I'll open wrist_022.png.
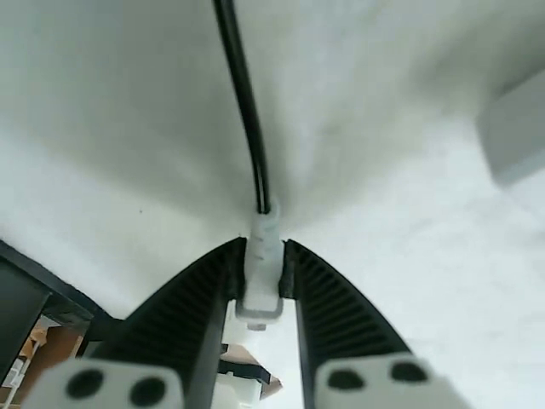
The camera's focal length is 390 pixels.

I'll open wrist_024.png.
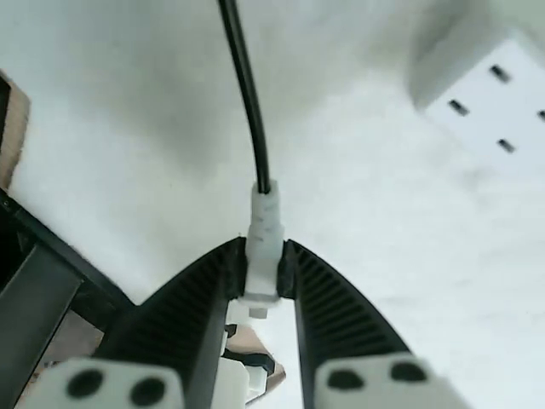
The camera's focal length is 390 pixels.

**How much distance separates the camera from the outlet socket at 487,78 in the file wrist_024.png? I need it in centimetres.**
Relative to the camera, the outlet socket at 487,78 in the file wrist_024.png sits at a depth of 10.3 centimeters.

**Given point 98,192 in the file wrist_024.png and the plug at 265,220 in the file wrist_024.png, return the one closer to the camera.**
Out of point 98,192 in the file wrist_024.png and the plug at 265,220 in the file wrist_024.png, closest to the camera is the plug at 265,220 in the file wrist_024.png.

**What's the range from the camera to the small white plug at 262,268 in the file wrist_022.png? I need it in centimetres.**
By my estimate, the small white plug at 262,268 in the file wrist_022.png is 12.1 centimeters from the camera.

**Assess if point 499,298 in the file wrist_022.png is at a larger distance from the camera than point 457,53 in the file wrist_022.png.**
Yes

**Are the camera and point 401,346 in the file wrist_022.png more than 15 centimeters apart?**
No

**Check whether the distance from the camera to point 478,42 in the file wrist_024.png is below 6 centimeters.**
No

